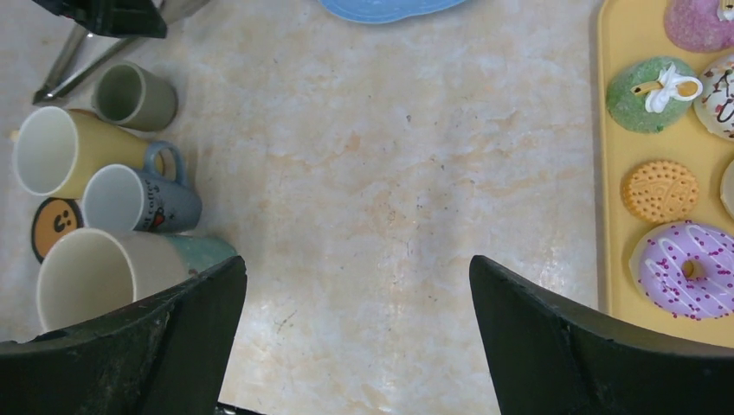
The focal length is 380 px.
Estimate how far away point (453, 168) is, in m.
0.335
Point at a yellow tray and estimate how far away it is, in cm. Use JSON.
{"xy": [633, 39], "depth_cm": 30.0}
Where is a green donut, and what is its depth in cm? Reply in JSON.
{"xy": [625, 104], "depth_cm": 28.2}
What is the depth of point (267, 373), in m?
0.372
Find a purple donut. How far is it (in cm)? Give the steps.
Pixel: (694, 296)
Endpoints: (681, 221), (681, 316)
Size in the image = 316 − 221 = 95 px
Physical size ≈ 6.6 cm
Depth = focal length × physical size / size in the image = 380 × 6.6 / 95 = 26.4 cm
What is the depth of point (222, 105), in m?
0.404
